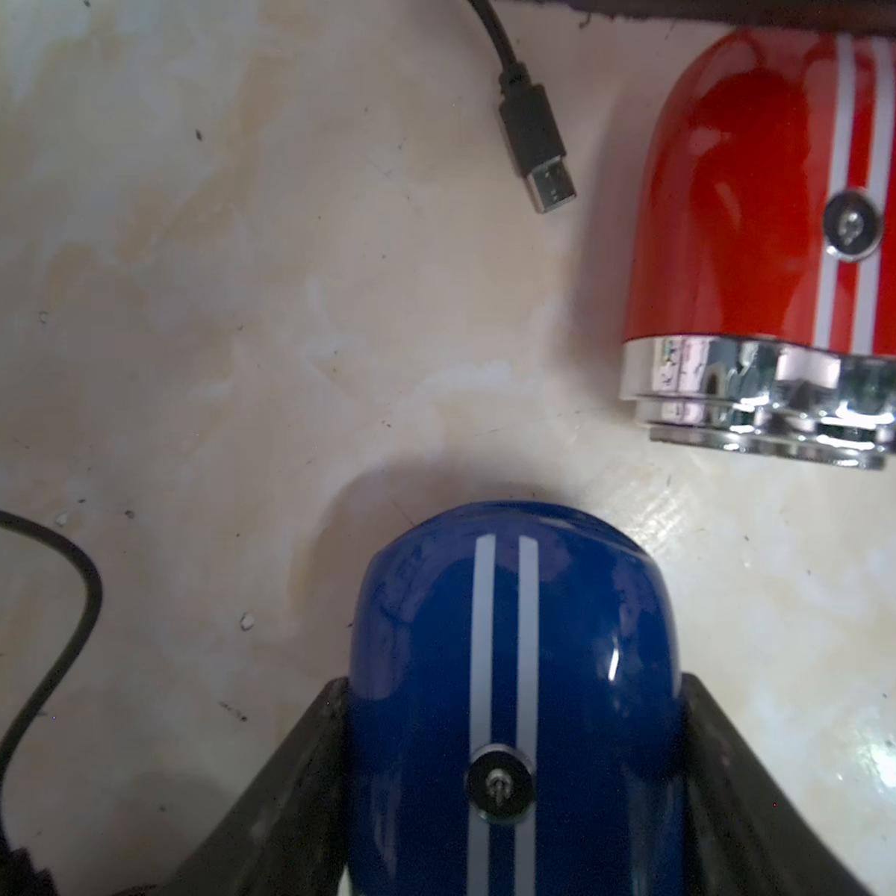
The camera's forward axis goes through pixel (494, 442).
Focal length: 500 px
(1) With x right, y down, z forward as the camera axes, give the position of the loose black plug relative to the gripper's fingertips in inches.
Solution: (0.3, -4.1, 0.3)
